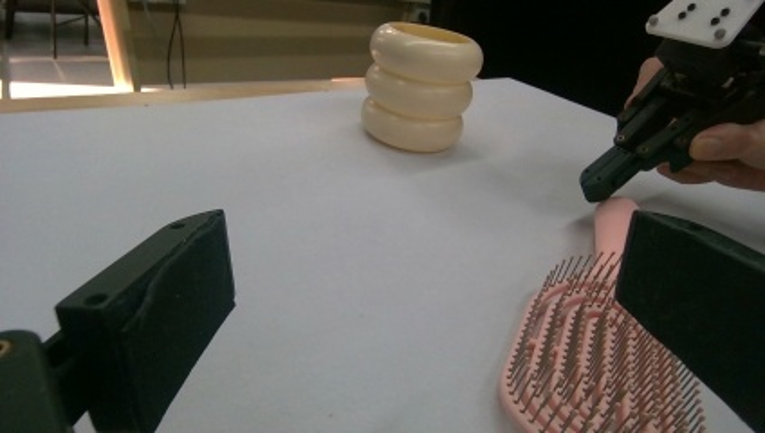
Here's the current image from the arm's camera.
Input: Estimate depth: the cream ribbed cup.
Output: 12.6 in
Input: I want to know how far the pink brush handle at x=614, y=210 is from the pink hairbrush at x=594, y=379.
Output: 5.9 in
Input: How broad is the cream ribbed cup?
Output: 3.9 in
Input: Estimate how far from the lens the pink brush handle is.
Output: 10.9 in
